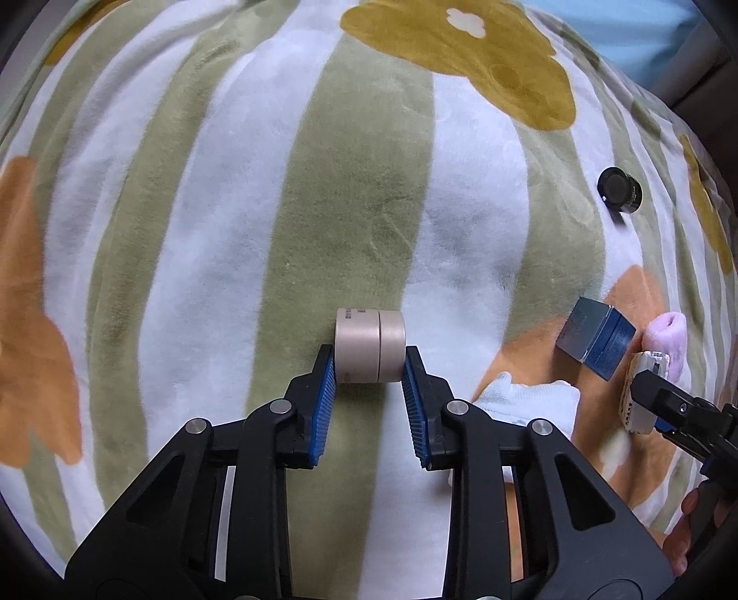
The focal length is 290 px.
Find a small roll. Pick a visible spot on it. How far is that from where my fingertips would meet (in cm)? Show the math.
Where the fingertips would meet: at (365, 365), depth ≈ 13.1 cm
Small roll: at (370, 336), depth ≈ 9.9 cm
Forward = object depth - fingertip depth = 9.9 - 13.1 = -3.2 cm
Right of the fingertips ≈ 0.2 cm
Down from the fingertips ≈ -1.9 cm
Total distance = sqrt(forward^2 + right^2 + down^2) = sqrt((-3.2)^2 + 0.2^2 + (-1.9)^2) = 3.7 cm
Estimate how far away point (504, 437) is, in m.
0.067
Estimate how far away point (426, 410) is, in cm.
7.8
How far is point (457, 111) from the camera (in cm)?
12.3
